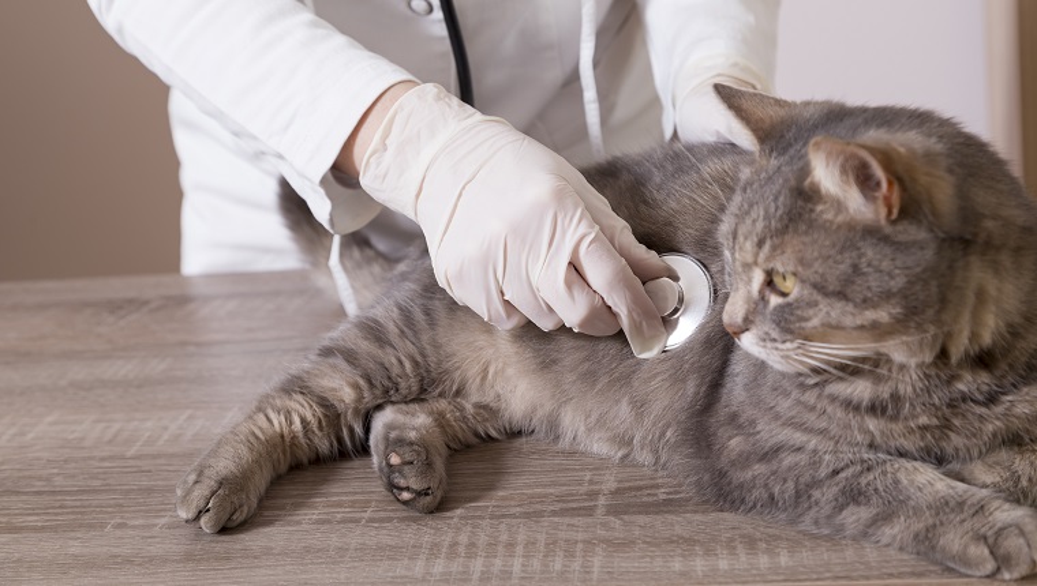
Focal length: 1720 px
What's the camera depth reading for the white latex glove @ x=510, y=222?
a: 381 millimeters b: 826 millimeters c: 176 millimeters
b

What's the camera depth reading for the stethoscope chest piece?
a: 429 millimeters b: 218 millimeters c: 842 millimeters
c

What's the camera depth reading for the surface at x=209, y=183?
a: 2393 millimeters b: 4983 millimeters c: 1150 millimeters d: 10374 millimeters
c

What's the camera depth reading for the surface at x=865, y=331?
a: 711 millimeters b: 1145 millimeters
a

